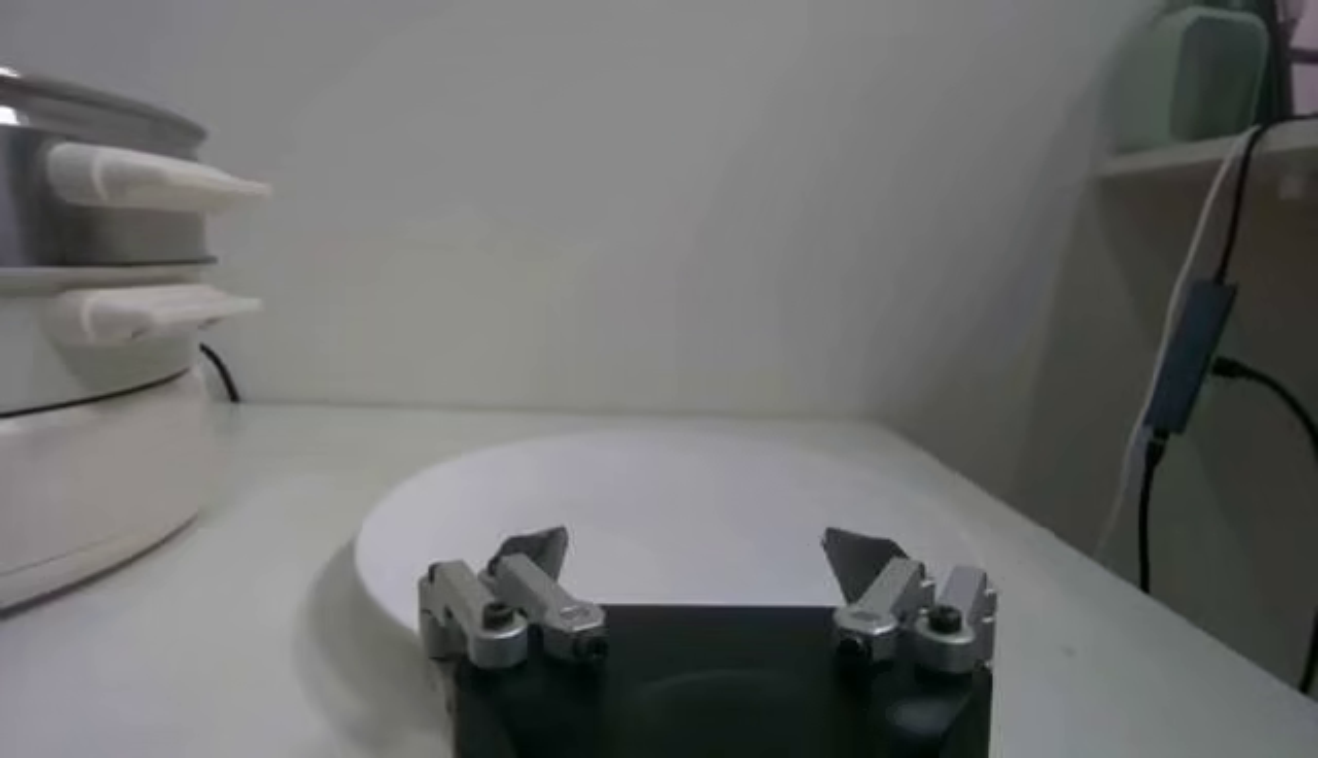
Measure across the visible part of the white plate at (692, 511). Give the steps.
True span ≈ 32.1 cm
Opposite edges: (356, 539), (940, 505)
Apparent span = √((940 - 356)² + (539 - 505)²) = 585 px
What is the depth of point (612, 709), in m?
0.129
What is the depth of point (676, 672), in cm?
14.1
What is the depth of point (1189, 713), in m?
0.272
